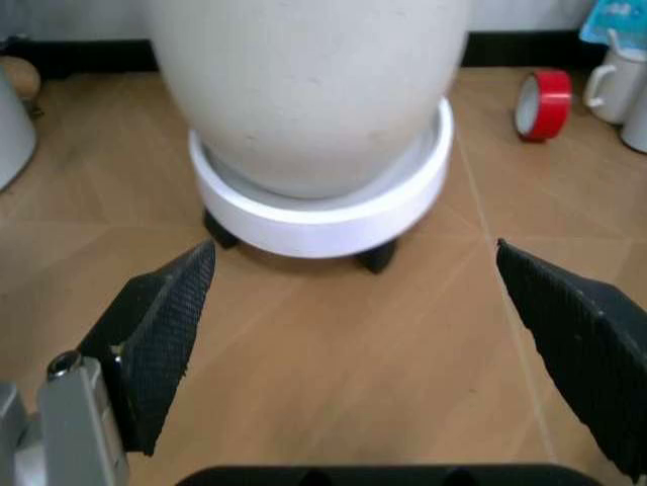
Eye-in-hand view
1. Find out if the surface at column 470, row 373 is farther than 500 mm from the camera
no
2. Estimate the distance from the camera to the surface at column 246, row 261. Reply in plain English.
Seen from the camera, the surface at column 246, row 261 lies at a depth of 492 mm.
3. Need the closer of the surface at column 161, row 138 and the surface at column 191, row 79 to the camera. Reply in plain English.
Of the two, the surface at column 161, row 138 and the surface at column 191, row 79, the one nearest the camera is the surface at column 191, row 79.
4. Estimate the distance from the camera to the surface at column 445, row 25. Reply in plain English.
Looking through the camera, the surface at column 445, row 25 is about 283 mm away.
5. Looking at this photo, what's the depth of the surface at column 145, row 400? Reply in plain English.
Seen from the camera, the surface at column 145, row 400 lies at a depth of 77 mm.
